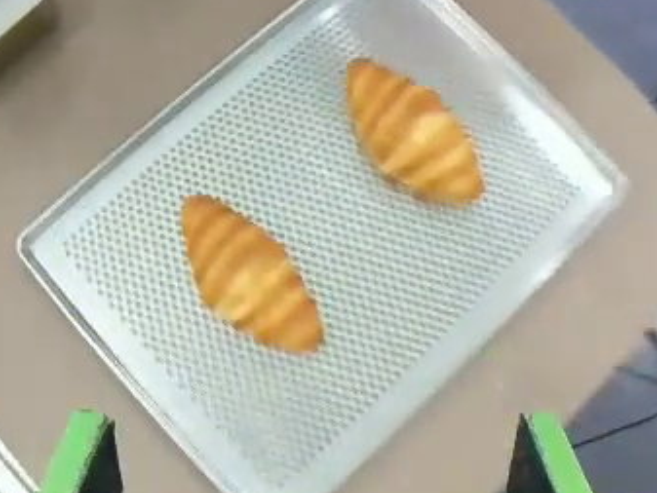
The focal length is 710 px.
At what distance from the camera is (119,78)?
0.564 meters

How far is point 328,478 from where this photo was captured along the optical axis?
1.678ft

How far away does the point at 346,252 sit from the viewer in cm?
54.7

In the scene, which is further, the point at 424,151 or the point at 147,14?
the point at 147,14

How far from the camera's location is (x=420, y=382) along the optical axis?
1.737 ft

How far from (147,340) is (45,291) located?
9.3cm

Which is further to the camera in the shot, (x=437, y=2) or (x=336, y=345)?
(x=437, y=2)

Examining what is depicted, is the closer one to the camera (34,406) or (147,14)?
(34,406)

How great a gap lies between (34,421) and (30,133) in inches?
9.33

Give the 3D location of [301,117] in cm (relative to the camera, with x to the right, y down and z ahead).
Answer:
(-2.2, -10.4, 56.5)

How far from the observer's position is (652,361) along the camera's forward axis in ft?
4.761

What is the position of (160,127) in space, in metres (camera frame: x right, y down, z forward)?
(-0.135, -0.096, 0.556)

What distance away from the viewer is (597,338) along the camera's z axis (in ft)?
1.802

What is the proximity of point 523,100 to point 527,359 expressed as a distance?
0.711 ft

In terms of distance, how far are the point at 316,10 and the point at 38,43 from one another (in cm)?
24.6

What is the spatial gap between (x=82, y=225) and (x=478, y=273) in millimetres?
316

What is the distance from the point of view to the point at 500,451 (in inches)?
20.84

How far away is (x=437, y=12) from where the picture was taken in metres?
0.588

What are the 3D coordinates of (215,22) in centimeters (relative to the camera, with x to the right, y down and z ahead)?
(-9.6, -19.1, 57.8)

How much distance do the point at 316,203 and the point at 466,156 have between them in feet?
0.400

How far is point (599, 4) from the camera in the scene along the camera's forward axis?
1603mm
